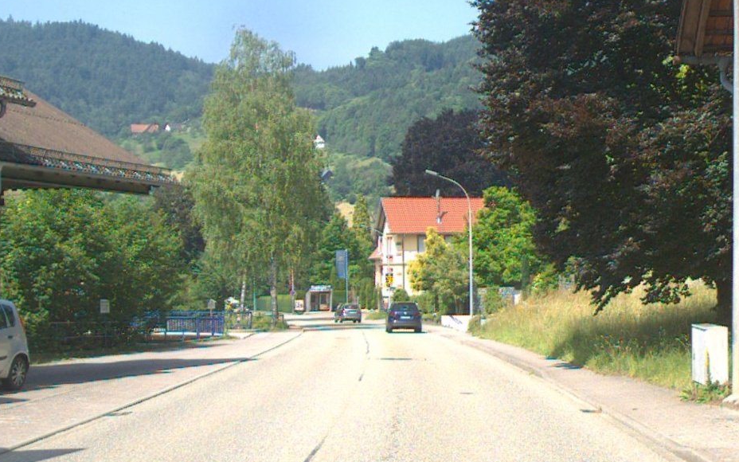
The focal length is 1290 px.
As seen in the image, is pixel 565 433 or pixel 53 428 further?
pixel 53 428

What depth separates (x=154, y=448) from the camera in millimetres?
13753

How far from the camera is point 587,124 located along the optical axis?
73.7 ft

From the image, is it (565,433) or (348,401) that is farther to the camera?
(348,401)

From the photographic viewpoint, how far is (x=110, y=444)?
1444 cm

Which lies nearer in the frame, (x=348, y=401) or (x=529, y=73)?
(x=348, y=401)

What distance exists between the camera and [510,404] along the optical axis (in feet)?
61.2

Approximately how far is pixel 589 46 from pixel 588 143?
455 centimetres

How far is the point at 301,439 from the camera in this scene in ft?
45.3

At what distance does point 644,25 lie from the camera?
24.2 meters

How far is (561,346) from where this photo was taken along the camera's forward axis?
31.4 meters

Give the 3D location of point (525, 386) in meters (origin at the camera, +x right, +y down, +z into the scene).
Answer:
(2.79, 2.66, 22.78)

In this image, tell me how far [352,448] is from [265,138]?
63.4 meters

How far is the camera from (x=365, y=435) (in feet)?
47.0

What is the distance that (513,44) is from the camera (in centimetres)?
2438

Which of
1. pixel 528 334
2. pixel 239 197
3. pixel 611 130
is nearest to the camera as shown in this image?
pixel 611 130

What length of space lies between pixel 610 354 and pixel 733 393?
8.07 meters

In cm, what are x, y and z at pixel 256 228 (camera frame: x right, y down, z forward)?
(-657, -15, 7658)

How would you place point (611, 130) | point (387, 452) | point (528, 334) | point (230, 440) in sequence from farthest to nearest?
point (528, 334)
point (611, 130)
point (230, 440)
point (387, 452)

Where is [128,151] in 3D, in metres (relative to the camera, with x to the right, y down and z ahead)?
(-6.39, -1.99, 35.13)

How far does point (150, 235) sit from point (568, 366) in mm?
28610

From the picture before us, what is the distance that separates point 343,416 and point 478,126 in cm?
1005

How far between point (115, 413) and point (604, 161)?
994cm
